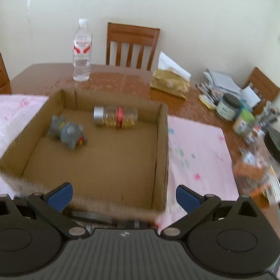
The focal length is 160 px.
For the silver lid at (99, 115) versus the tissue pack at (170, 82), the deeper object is the tissue pack.
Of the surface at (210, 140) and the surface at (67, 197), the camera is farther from the surface at (210, 140).
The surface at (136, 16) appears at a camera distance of 0.911 m.
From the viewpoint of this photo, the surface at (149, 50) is 1.077 m away.
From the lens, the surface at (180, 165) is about 0.326 m away.
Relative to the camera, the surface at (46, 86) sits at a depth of 0.450 m.
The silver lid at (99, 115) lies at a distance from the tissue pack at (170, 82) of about 0.292 m.
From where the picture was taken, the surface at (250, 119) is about 0.402 m away.
